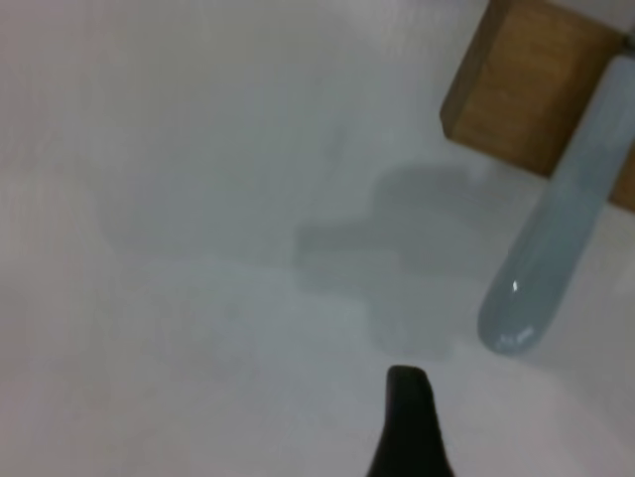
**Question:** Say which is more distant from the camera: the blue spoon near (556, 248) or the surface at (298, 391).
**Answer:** the surface at (298, 391)

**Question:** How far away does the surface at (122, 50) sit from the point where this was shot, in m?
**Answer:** approx. 0.170 m

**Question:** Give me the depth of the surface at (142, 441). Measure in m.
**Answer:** approx. 0.219 m

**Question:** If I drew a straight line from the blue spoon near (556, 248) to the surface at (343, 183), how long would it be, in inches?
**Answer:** approx. 2.6 in

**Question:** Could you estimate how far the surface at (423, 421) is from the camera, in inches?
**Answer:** approx. 3.9 in

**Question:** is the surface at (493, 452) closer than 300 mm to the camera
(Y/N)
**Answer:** Y

